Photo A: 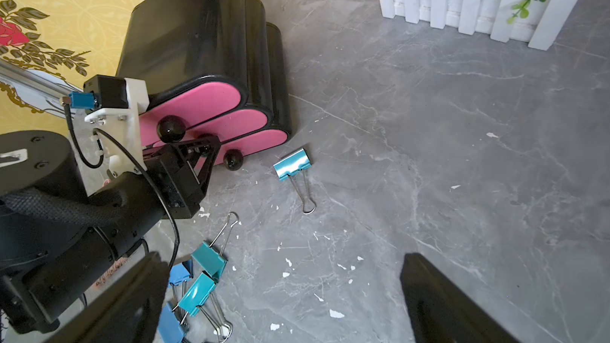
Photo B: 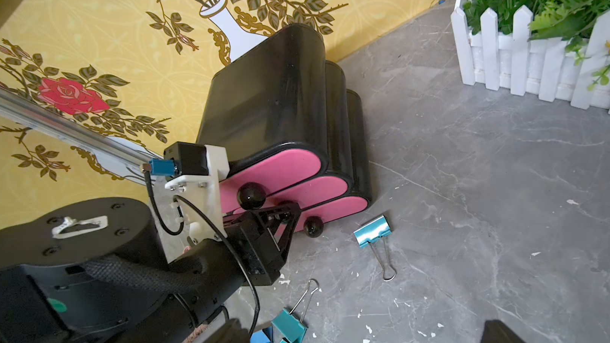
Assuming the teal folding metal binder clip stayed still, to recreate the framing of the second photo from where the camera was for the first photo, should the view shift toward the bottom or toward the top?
toward the top
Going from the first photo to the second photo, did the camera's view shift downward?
no
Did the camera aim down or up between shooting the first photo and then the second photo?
up
